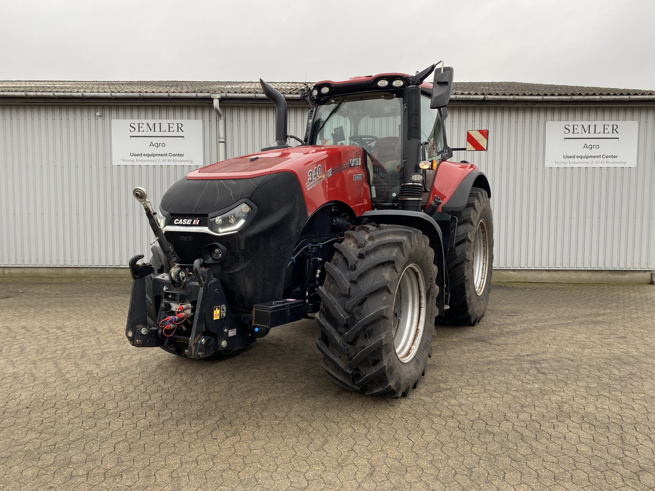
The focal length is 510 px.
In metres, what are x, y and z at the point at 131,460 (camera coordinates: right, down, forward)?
(-1.11, 1.22, 2.89)

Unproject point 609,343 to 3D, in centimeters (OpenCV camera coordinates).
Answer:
(288, 100, 522)

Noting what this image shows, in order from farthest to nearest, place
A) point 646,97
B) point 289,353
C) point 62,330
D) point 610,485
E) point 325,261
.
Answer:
point 646,97 → point 62,330 → point 289,353 → point 325,261 → point 610,485

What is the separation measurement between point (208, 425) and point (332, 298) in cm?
115

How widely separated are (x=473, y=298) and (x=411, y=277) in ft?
6.30

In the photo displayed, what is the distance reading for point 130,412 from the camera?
3566mm

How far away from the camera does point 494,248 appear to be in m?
9.28

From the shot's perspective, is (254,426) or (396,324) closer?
(254,426)

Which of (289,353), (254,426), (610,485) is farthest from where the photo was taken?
(289,353)

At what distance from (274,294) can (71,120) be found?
293 inches

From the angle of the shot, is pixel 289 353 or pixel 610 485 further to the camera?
pixel 289 353

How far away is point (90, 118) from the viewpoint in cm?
911

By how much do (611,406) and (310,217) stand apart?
99.0 inches

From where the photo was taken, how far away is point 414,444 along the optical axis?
3.05 meters

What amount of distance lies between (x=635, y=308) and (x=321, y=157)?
5476 mm

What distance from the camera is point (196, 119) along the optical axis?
908 centimetres

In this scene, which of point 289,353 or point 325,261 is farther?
point 289,353

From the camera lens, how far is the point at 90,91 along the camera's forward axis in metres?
9.16

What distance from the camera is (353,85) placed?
463 centimetres

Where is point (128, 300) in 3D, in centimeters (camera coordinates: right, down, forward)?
(-291, 81, 748)

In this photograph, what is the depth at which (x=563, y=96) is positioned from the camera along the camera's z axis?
856 cm

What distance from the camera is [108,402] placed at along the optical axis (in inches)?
147

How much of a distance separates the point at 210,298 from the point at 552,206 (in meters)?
7.50
